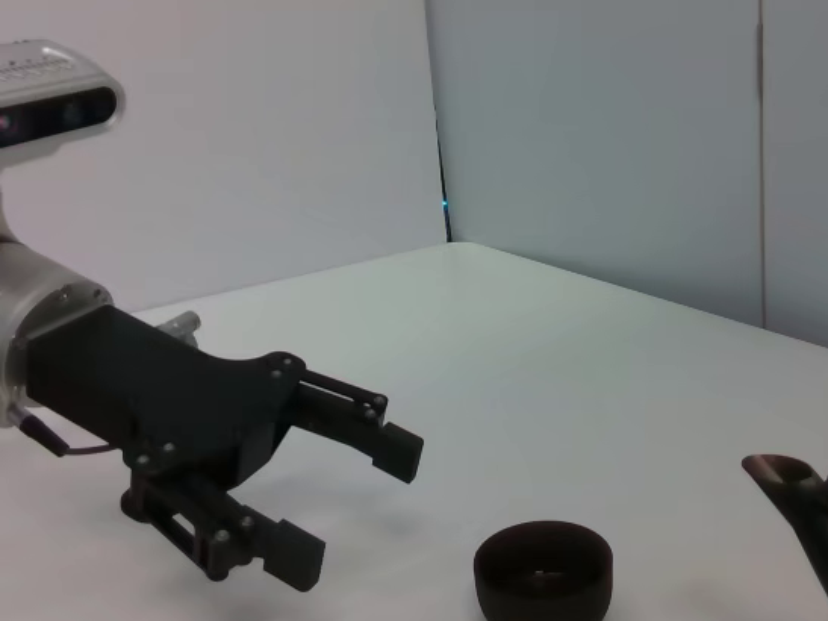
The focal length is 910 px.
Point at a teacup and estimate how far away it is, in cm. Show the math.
Location: (544, 573)
Edges: (476, 580), (612, 580)
Span in the image = 612 − 476 = 136 px
Actual span ≈ 4.9 cm
Depth = focal length × actual span ÷ span in the image = 910 × 4.9 ÷ 136 = 32.8 cm
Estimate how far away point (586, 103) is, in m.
0.753
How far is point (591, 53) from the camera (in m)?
0.733
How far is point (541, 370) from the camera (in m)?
0.591
